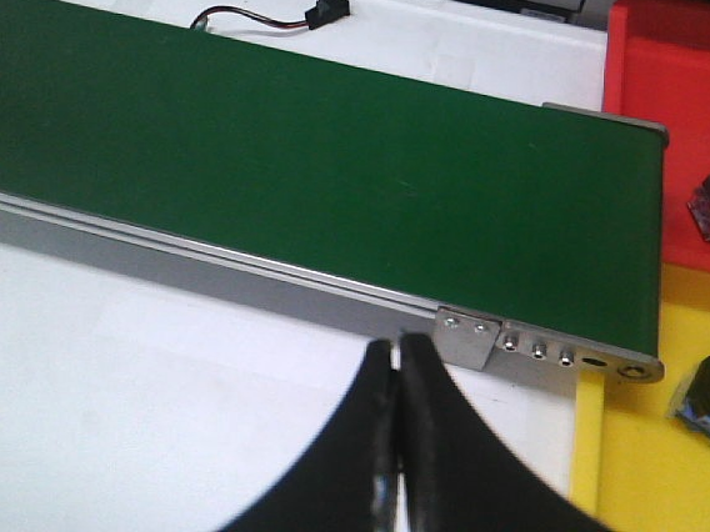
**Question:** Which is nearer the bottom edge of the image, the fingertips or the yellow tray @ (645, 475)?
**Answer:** The yellow tray @ (645, 475).

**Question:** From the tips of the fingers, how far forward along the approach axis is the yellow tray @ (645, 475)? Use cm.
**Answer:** 16.9 cm.

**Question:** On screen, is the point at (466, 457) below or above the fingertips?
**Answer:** Below.

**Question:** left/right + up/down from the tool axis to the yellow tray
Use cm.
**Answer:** Right 13.2 cm, then down 17.8 cm.

